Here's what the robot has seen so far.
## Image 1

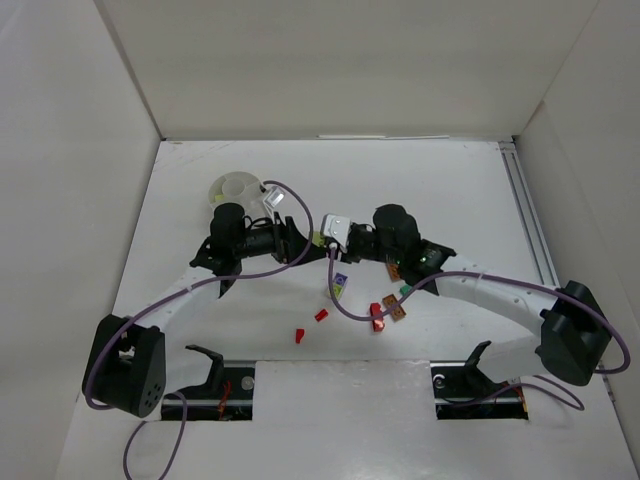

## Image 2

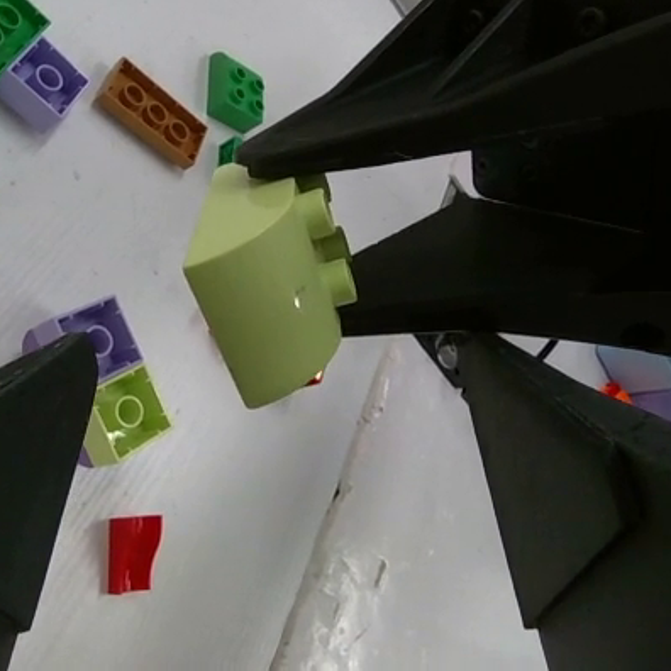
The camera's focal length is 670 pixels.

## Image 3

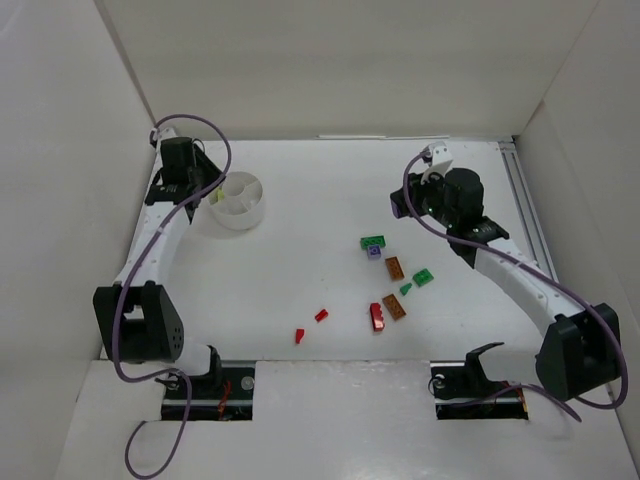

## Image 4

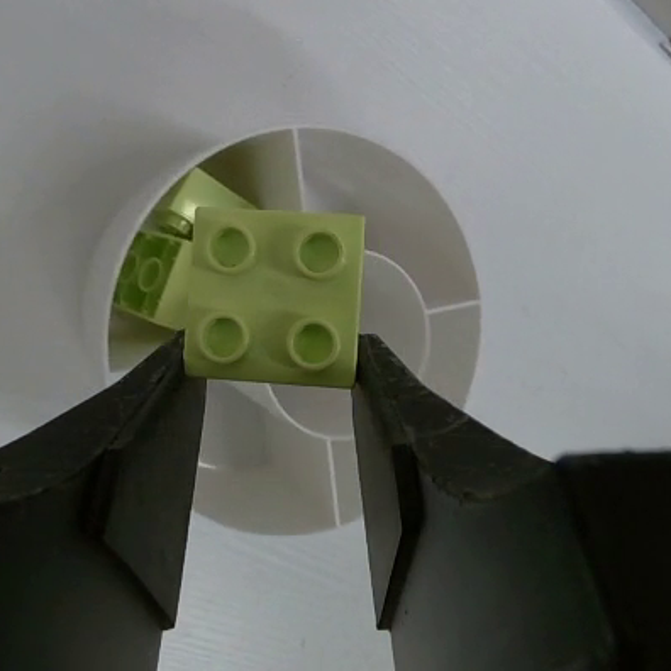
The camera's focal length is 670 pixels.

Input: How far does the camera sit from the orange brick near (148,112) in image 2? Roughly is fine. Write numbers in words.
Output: thirty-seven centimetres
